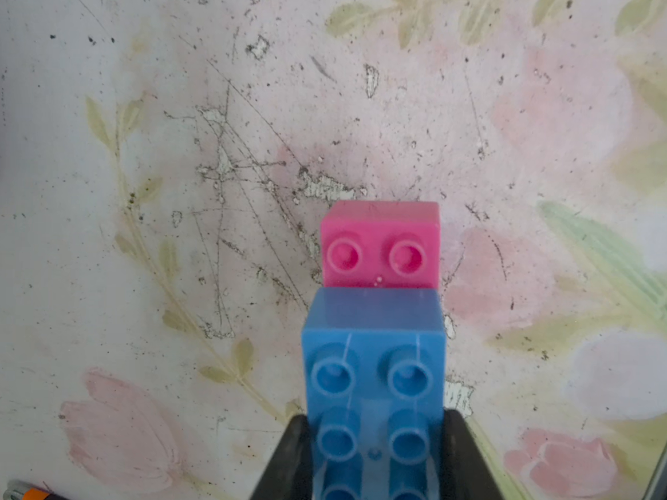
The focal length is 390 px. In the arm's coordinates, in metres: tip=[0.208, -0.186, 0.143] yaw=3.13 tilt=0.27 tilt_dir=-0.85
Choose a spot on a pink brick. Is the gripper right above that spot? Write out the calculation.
Pink brick: at (380, 238)
Where the gripper would land: (375, 436)
Gap right in the image ~ -0.001 m
Gap up in the image ~ 0.042 m
Image right, in the arm's axes = (cos(yaw), sin(yaw)) = (cos(3.13), sin(3.13)) = (-1.000, 0.012)
Image up, in the arm's axes = (-sin(yaw), cos(yaw)) = (-0.012, -1.000)
Move = gap right * image right + gap up * image up = -0.001 * (-1.000, 0.012) + 0.042 * (-0.012, -1.000) = (0.000, -0.042) m
Target = tip + move = (0.208, -0.186) + (0.000, -0.042) = (0.208, -0.228) m
Length of the move = sqrt(0.000**2 + (-0.042)**2) = 0.042 m
Lined up (within 0.02 m)? 0.042 >= 0.02, so no
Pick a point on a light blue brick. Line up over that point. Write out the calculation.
Light blue brick: at (373, 333)
Where the gripper would land: (375, 436)
Gap right in the image ~ 0.001 m
Gap up in the image ~ 0.029 m
Image right, in the arm's axes = (cos(yaw), sin(yaw)) = (cos(3.13), sin(3.13)) = (-1.000, 0.012)
Image up, in the arm's axes = (-sin(yaw), cos(yaw)) = (-0.012, -1.000)
Move = gap right * image right + gap up * image up = 0.001 * (-1.000, 0.012) + 0.029 * (-0.012, -1.000) = (-0.001, -0.029) m
Target = tip + move = (0.208, -0.186) + (-0.001, -0.029) = (0.207, -0.215) m
Length of the move = sqrt((-0.001)**2 + (-0.029)**2) = 0.029 m
Lined up before moving (within 0.02 m)? 0.029 >= 0.02, so no
